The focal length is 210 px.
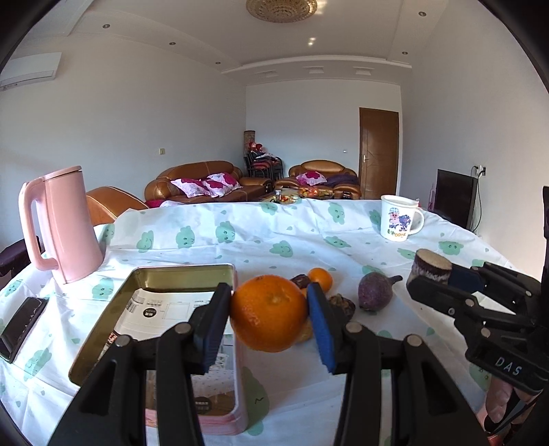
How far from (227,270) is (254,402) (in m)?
0.170

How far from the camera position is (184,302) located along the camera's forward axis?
25.6 cm

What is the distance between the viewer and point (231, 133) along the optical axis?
4.026 m

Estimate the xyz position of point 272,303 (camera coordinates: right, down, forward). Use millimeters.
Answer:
(2, 35, 102)

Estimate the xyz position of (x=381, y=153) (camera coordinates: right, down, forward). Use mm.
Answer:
(2358, -1708, 3699)

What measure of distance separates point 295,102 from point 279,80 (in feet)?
2.246

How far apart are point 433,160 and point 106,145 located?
4.453 metres

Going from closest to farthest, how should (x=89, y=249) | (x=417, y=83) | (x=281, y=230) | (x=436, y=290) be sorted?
(x=436, y=290) < (x=89, y=249) < (x=281, y=230) < (x=417, y=83)

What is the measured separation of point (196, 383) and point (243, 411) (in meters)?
0.065

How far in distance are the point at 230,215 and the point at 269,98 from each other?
4.719 meters

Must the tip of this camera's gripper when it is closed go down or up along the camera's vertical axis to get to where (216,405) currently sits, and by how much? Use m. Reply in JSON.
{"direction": "down", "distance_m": 0.107}

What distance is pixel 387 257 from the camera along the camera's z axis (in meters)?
0.364

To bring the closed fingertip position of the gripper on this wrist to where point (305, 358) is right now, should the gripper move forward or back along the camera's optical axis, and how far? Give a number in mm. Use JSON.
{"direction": "forward", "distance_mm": 49}

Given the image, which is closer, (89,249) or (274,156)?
(89,249)

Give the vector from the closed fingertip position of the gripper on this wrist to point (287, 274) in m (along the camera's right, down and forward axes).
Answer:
(0.029, 0.029, 0.197)

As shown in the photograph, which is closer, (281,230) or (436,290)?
(436,290)

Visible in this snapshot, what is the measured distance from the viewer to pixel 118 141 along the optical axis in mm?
1871

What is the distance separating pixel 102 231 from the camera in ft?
1.338

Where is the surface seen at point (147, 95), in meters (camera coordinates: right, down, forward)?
(-1.649, -1.894, 2.038)

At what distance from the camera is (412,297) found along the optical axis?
0.118 meters

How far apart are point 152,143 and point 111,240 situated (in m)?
2.643

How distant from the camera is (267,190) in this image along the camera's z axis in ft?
11.954

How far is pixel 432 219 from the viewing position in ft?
1.430

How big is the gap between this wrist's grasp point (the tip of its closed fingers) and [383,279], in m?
0.169

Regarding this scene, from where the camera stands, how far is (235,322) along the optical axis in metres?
0.105

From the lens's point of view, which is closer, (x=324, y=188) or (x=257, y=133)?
(x=324, y=188)

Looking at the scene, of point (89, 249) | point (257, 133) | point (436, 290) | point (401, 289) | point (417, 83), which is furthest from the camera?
point (257, 133)
